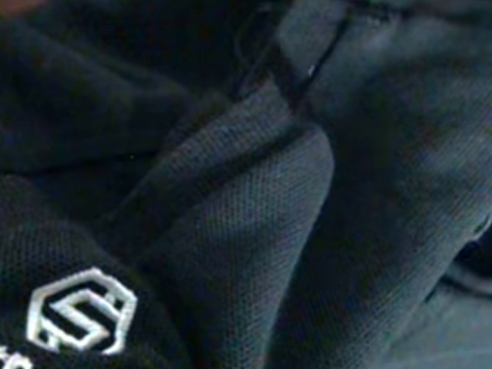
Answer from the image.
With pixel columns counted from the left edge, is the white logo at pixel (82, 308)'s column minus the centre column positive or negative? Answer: negative
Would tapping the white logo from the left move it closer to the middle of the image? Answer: yes
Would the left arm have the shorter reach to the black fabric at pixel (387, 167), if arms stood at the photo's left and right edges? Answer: no
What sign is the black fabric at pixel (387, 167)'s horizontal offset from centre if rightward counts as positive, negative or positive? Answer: positive
